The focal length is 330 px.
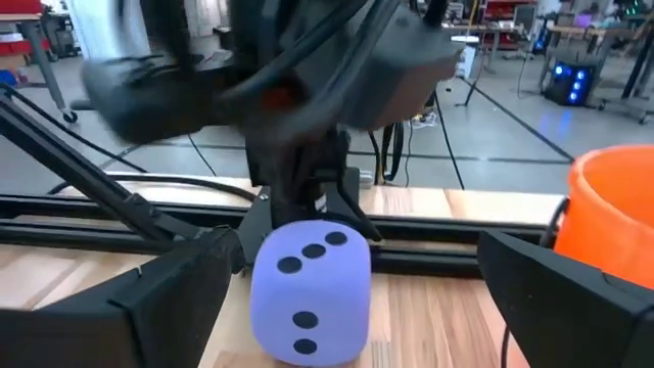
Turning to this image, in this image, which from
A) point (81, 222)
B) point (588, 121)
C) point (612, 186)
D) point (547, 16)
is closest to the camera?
point (612, 186)

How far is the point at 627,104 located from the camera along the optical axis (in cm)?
354.5

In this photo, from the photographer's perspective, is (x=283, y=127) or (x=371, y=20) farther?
(x=283, y=127)

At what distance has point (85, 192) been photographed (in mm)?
320

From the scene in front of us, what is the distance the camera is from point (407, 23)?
0.129 meters

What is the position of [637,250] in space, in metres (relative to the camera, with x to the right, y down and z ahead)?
(0.158, 0.034, 0.169)

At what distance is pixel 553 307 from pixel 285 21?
14.1cm

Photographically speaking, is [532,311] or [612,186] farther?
[612,186]

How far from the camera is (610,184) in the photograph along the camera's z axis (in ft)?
0.796

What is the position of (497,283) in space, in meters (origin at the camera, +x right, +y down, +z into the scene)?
(0.049, 0.029, 0.096)

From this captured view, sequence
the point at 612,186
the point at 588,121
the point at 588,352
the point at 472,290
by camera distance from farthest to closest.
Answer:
the point at 588,121, the point at 472,290, the point at 612,186, the point at 588,352

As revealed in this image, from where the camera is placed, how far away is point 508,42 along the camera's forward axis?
4898mm

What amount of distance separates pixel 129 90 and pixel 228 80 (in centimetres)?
4.5

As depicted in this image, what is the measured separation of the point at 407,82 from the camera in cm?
13.2

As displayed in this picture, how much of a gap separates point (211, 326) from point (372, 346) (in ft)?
0.657

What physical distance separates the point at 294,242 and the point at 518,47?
5.836 meters

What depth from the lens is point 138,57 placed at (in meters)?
0.122

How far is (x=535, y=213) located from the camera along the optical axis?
1.370 feet

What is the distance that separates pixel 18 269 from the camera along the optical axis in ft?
1.095

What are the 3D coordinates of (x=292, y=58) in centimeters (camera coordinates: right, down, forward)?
(-1.5, -5.4, 14.3)

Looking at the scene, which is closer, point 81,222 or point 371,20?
point 371,20

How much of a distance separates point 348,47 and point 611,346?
0.122m

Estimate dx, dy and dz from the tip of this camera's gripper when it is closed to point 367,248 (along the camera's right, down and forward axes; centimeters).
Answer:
(1.9, 2.8, 13.6)

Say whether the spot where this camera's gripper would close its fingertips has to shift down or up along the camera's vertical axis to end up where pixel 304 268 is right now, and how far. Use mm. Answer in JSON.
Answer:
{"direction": "down", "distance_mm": 36}

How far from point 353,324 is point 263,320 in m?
0.061

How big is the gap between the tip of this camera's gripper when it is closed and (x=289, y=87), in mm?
82

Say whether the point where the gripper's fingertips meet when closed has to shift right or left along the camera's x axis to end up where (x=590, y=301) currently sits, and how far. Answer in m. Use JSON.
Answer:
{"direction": "right", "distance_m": 0.043}
